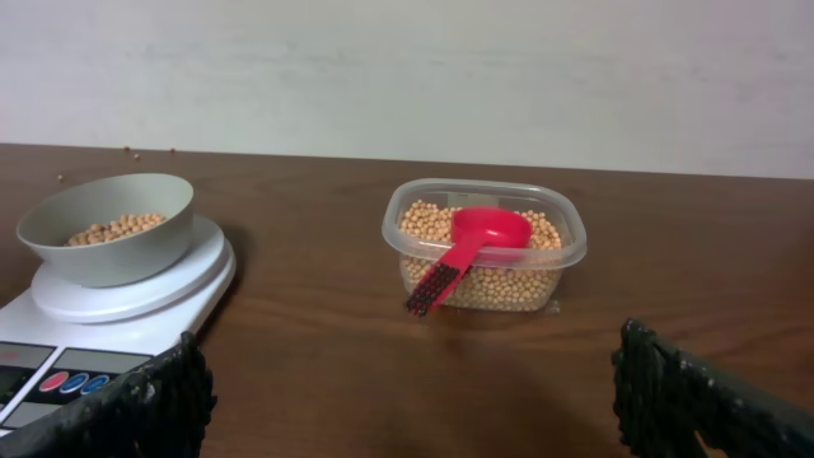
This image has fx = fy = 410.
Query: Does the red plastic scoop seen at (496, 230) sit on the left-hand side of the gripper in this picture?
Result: No
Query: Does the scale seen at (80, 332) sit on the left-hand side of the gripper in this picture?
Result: Yes
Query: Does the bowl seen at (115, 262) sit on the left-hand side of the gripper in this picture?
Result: Yes
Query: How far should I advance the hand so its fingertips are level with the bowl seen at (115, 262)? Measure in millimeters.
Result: About 178 millimeters
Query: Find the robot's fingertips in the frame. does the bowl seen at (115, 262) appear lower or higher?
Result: Higher
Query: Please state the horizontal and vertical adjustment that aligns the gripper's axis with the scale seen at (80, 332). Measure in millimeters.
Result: Left: 233 millimeters, down: 121 millimeters
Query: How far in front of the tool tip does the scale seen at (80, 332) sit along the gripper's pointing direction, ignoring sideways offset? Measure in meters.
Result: About 0.163 meters
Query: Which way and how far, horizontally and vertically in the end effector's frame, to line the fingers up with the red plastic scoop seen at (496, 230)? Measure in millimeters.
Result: Right: 74 millimeters, down: 71 millimeters
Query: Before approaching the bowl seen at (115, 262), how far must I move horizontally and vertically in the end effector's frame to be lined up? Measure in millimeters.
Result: Left: 204 millimeters, down: 71 millimeters
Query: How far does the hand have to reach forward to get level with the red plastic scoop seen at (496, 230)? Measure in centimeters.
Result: About 23.1 centimeters
